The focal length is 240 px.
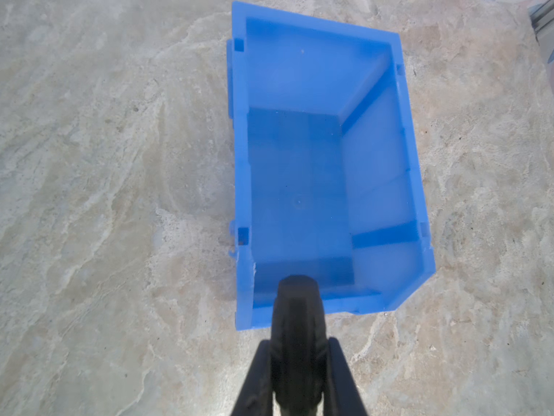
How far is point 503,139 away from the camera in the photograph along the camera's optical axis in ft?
1.229

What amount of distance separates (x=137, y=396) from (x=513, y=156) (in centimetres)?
58.6

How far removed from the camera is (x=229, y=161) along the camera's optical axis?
11.38 inches

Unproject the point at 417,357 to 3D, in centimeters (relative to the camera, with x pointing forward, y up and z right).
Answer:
(28.3, -16.9, 17.2)

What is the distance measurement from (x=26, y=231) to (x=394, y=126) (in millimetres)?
350

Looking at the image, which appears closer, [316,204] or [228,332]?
[228,332]

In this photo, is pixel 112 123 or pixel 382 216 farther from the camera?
pixel 112 123

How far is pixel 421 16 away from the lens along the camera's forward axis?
39.2 centimetres

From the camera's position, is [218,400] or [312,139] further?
[312,139]

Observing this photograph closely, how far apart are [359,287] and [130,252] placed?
0.244m

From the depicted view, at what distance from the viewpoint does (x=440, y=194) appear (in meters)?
0.332

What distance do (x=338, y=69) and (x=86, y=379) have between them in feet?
1.180

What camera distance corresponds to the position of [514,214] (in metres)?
0.349

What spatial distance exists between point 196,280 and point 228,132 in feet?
0.523

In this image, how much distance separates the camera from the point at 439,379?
282 mm

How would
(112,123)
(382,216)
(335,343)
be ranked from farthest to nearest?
(112,123) → (382,216) → (335,343)

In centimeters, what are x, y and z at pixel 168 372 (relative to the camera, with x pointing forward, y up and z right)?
(24.2, -14.6, -10.2)

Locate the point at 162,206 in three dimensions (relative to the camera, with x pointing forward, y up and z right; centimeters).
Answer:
(26.8, 0.1, -11.8)

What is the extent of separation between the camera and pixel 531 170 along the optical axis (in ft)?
1.224

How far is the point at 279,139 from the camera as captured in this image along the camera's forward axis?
30.2cm

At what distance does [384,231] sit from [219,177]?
0.184m

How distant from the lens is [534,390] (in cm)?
29.9

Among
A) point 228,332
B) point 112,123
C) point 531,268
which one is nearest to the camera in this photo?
point 228,332
